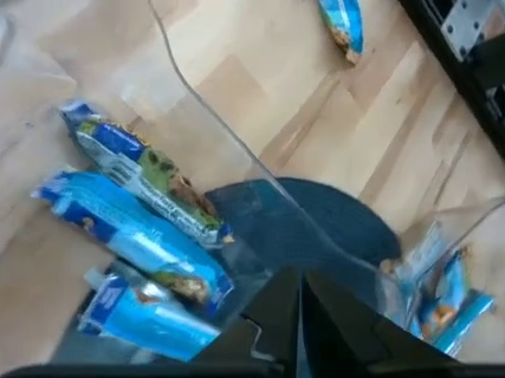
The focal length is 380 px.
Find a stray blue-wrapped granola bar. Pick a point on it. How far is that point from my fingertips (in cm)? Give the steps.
Where the fingertips would meet: at (300, 283), depth ≈ 11.0 cm
Stray blue-wrapped granola bar: at (131, 161), depth ≈ 23.6 cm
Ahead = object depth − fingertip depth = 23.6 − 11.0 = 12.6 cm
Right of the fingertips ≈ -9.2 cm
Down from the fingertips ≈ -5.3 cm
Distance = √(ahead² + right² + down²) = √(12.6² + (-9.2)² + (-5.3)²) = 16.5 cm
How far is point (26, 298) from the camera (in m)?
0.223
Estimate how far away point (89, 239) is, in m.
0.243
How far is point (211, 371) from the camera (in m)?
0.034
